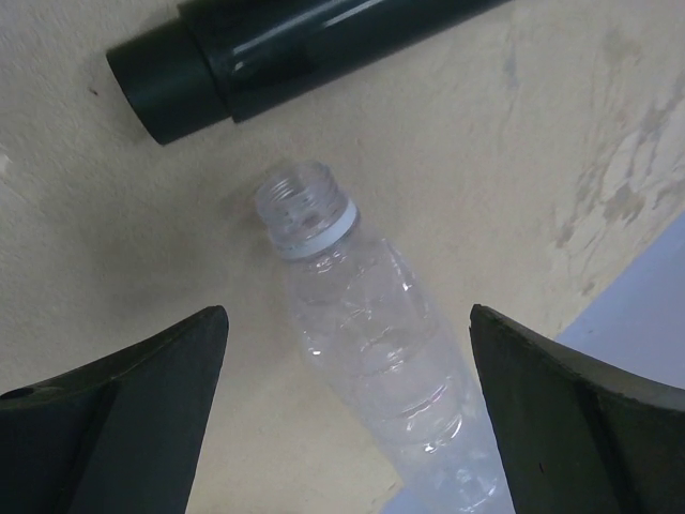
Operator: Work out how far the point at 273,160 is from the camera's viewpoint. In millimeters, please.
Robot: around 147mm
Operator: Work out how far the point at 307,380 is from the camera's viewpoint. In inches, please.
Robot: around 8.7in
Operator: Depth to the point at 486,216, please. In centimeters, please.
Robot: around 21.7cm
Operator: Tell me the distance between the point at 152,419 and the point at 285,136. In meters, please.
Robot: around 0.096m
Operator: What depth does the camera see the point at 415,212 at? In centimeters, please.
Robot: around 19.2cm
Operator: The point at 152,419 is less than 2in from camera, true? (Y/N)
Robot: N
